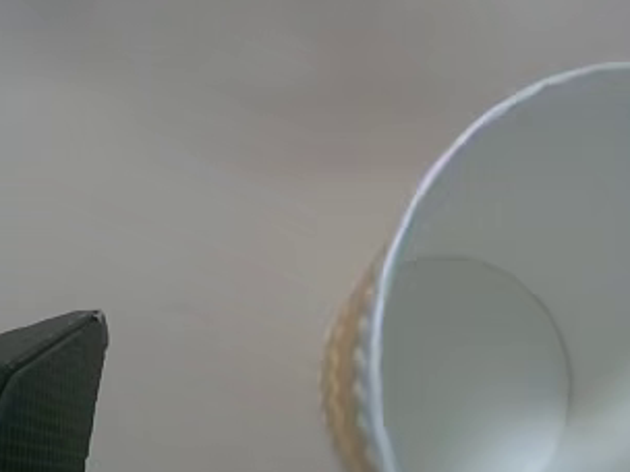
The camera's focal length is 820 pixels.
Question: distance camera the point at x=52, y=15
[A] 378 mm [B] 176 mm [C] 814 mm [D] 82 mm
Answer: B

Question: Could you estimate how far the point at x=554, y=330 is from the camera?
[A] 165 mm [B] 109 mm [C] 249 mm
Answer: A

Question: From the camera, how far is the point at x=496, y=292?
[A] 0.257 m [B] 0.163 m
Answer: B

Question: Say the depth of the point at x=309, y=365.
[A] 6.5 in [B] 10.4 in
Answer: A

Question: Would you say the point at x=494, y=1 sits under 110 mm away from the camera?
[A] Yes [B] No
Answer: B

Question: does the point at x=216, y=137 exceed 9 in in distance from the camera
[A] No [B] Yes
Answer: A

